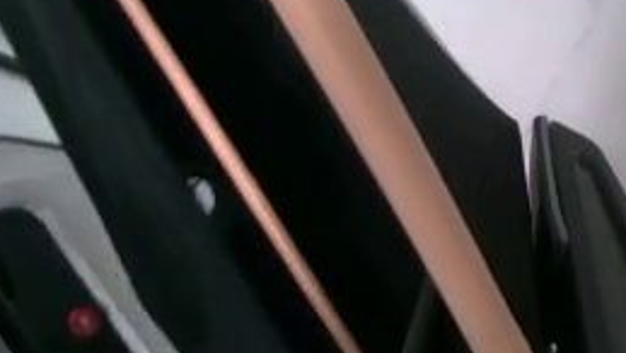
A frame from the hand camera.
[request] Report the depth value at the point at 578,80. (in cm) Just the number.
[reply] 133.3
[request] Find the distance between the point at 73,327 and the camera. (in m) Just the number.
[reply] 0.841
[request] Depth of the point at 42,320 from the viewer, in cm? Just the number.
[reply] 84.8
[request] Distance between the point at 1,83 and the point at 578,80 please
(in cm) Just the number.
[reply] 90.5
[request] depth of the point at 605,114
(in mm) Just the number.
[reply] 1325
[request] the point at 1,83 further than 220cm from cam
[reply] No
